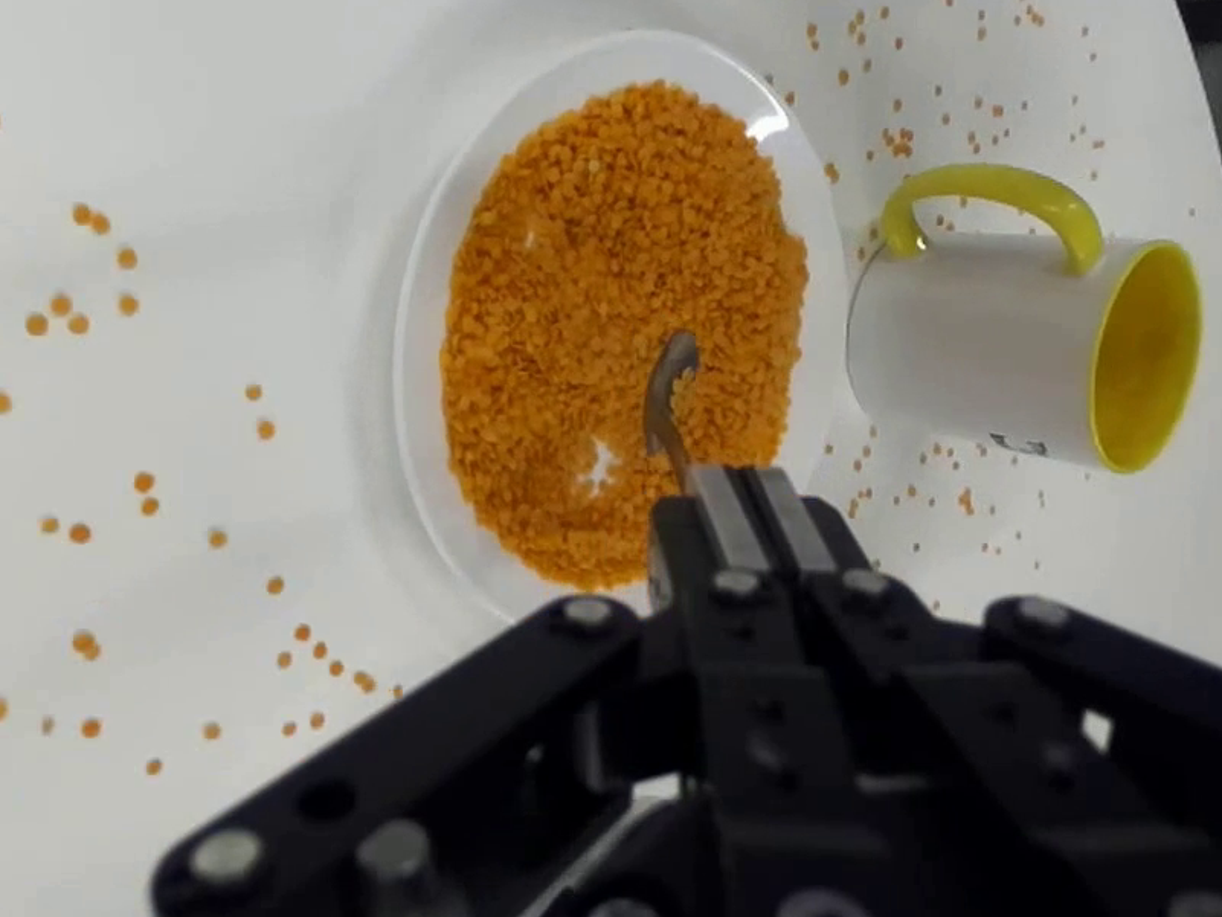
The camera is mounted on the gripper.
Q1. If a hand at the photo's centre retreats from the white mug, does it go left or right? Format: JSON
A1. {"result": "left"}

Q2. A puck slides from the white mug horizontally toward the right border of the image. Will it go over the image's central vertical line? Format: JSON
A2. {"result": "no"}

